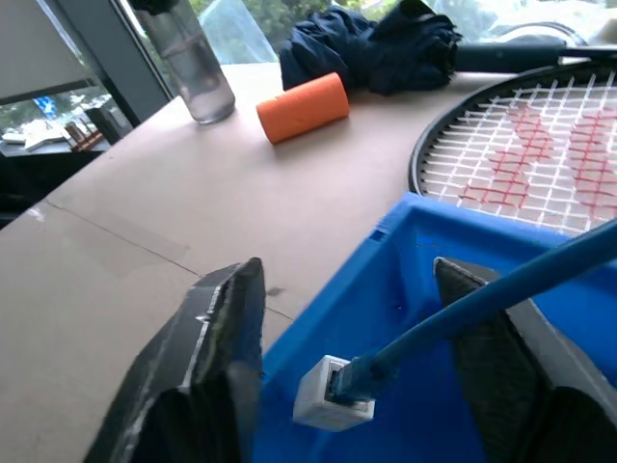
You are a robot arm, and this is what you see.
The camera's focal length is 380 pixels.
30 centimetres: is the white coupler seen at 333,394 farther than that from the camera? no
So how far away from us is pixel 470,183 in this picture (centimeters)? 30.1 centimetres
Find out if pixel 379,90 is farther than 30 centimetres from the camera yes
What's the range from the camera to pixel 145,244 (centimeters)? 41.3 centimetres
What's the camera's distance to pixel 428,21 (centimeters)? 42.9 centimetres
